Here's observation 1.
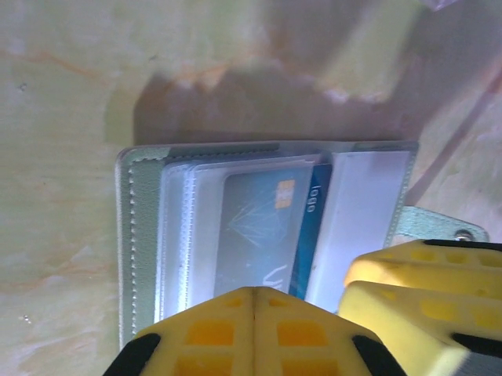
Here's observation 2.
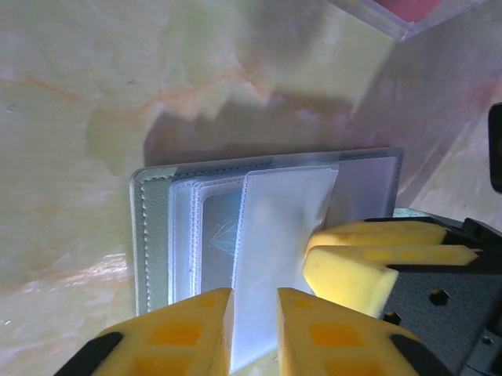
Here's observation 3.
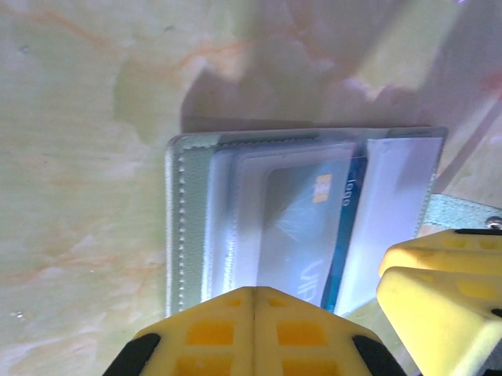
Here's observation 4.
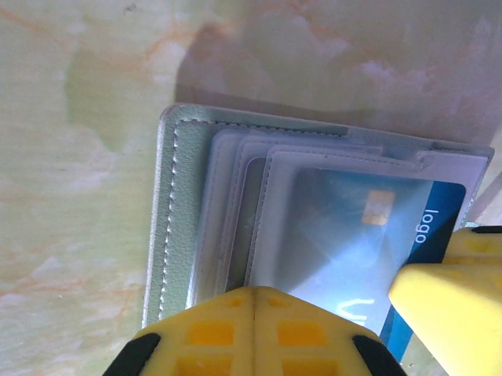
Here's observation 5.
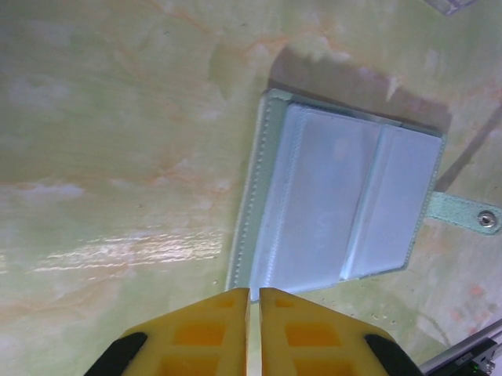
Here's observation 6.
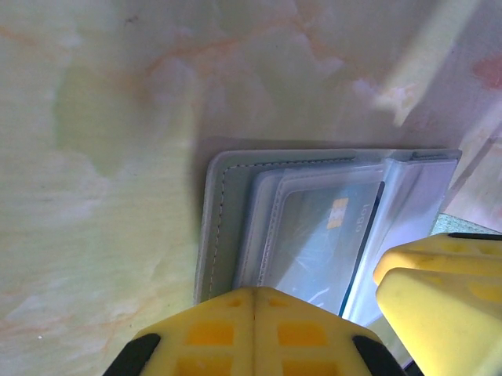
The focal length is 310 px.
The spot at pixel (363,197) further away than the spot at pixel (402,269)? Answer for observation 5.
No

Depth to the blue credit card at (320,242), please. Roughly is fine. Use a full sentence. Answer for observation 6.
Relative to the camera, the blue credit card at (320,242) sits at a depth of 4 inches.

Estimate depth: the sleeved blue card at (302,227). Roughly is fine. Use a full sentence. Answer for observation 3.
The depth at the sleeved blue card at (302,227) is 4 inches.

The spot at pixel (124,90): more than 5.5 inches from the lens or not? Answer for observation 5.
No

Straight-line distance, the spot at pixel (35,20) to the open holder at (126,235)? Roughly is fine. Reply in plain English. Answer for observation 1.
Straight-line distance, the spot at pixel (35,20) to the open holder at (126,235): 2 inches.

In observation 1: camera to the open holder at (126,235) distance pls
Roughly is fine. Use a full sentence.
The distance between the lens and the open holder at (126,235) is 4 inches.

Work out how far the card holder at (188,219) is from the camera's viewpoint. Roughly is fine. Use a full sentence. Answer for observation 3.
The z-distance from the camera to the card holder at (188,219) is 4 inches.

